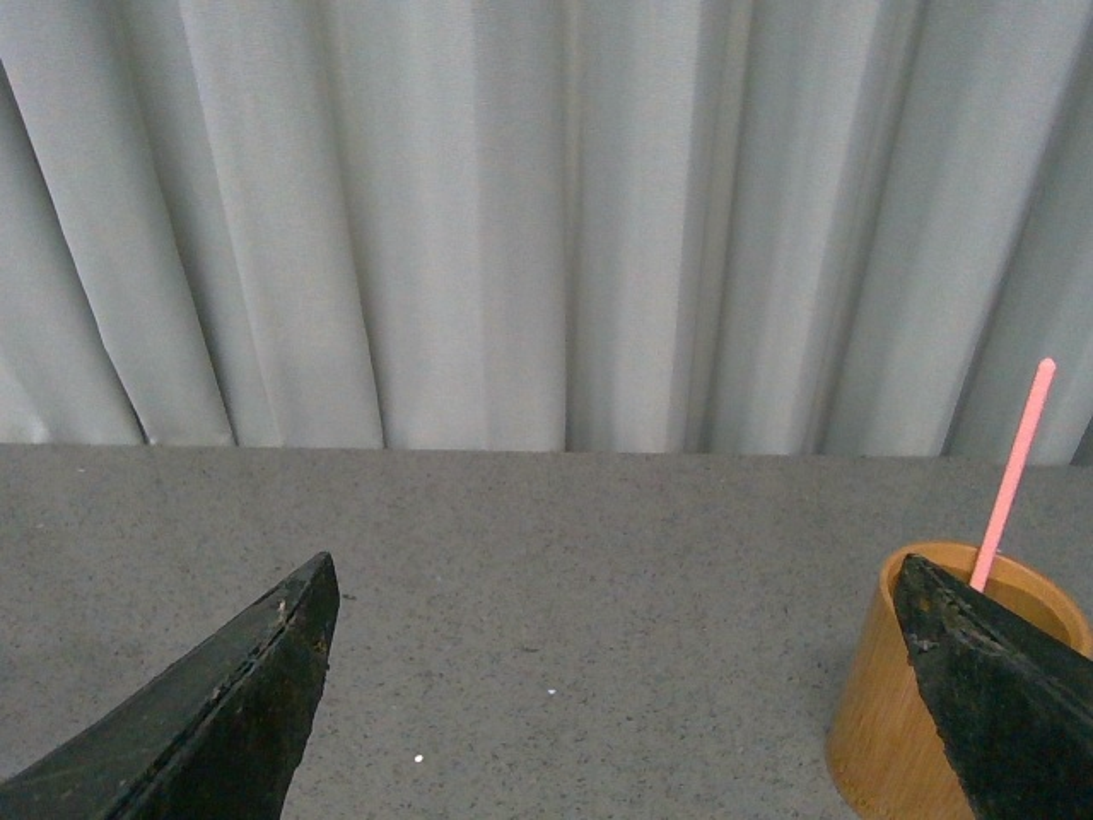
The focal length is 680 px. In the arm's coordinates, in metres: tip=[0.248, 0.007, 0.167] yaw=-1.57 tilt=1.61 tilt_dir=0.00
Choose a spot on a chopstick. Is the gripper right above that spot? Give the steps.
Chopstick: at (1010, 477)
Where the gripper would land: below the picture
Gap right in the picture ≈ 0.207 m
Gap up in the picture ≈ 0.191 m
Picture right, in the arm's axes = (cos(yaw), sin(yaw)) = (cos(-1.57), sin(-1.57)) = (0.001, -1.000)
Picture up, in the arm's axes = (-sin(yaw), cos(yaw)) = (1.000, 0.001)
Move = gap right × picture right + gap up × picture up = 0.207 × (0.001, -1.000) + 0.191 × (1.000, 0.001) = (0.191, -0.207) m
Target = tip + move = (0.248, 0.007) + (0.191, -0.207) = (0.439, -0.200) m
Distance to move = √(0.191² + (-0.207)²) = 0.282 m
Lined up (within 0.02 m)? 0.282 ≥ 0.02, so no
